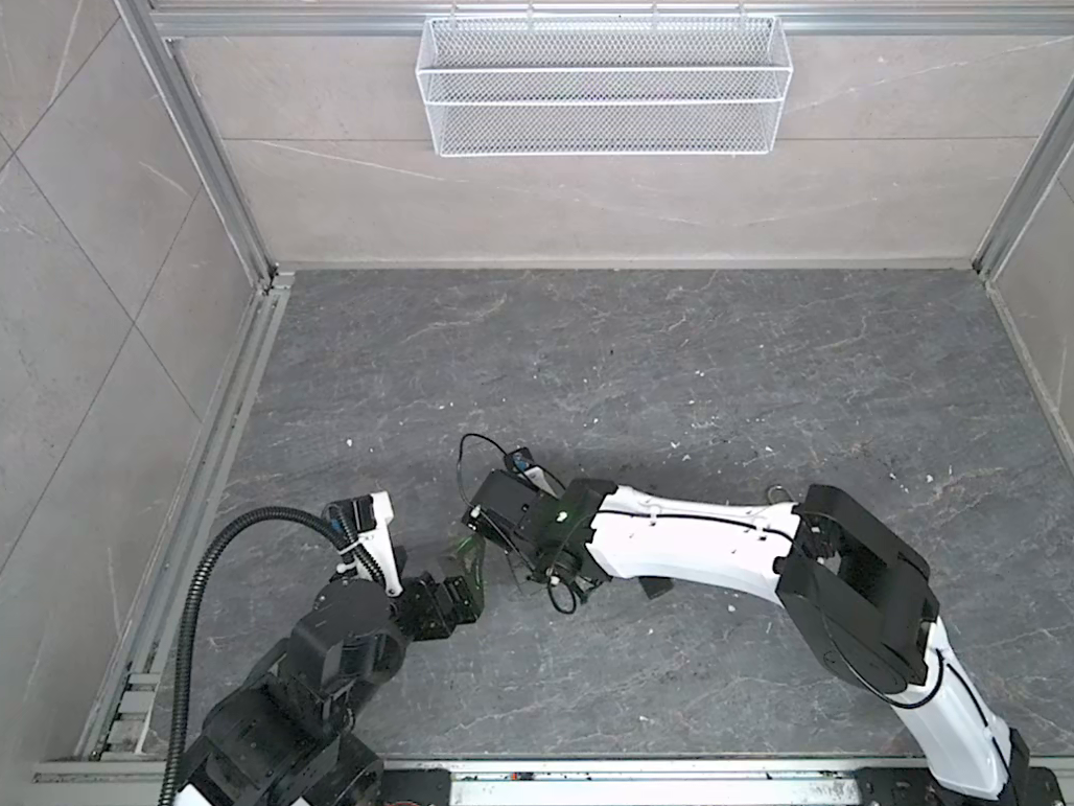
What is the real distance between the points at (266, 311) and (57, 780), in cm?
65.6
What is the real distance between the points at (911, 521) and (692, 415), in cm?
30.6
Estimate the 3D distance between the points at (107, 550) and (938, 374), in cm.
110.8
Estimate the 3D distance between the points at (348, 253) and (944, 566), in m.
0.986
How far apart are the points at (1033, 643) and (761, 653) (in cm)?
30.8
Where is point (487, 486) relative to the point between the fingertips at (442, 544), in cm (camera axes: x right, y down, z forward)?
5.3, -7.0, -5.8
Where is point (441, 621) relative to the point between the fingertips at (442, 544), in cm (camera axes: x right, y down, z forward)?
1.9, 3.9, -10.2
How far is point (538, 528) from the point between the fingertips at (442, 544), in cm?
12.7
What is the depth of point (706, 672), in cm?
83.7
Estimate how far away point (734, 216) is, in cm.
119.7
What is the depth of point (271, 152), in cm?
109.8
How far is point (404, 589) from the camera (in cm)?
66.4
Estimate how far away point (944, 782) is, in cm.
63.9
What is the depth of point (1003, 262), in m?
1.246
